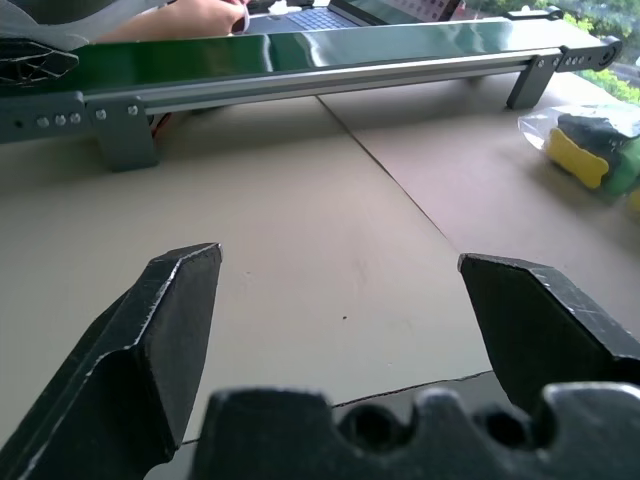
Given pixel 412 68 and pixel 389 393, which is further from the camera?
pixel 412 68

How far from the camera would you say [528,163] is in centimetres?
41.4

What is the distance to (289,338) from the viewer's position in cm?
25.4

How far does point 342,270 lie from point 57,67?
26.8cm

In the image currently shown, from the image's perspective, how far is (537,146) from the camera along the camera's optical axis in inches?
16.64

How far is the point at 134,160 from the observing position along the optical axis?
0.342 metres

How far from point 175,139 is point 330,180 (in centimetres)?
15.9

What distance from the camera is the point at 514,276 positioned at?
81 millimetres

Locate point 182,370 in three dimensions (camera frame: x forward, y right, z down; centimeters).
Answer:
(7.2, -2.5, 2.4)

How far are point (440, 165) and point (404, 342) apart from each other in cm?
21.0

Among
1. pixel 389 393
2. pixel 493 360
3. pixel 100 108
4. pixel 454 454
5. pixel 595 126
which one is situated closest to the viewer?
pixel 454 454

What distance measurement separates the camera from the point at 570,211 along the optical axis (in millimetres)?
366

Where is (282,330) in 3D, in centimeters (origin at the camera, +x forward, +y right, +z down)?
(25.7, -2.2, 6.1)

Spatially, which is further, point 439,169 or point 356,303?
point 439,169

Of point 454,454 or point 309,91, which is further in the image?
point 309,91

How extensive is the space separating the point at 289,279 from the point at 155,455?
219mm

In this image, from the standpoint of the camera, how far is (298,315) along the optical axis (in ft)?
0.872

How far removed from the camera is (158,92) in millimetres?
310

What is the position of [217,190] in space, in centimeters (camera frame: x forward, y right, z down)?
(34.3, -8.6, -4.2)

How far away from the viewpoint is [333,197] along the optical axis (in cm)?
35.1

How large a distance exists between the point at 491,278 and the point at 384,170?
0.306 meters

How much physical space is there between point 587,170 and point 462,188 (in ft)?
0.414

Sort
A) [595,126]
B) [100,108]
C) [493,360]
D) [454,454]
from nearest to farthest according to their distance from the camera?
1. [454,454]
2. [493,360]
3. [100,108]
4. [595,126]
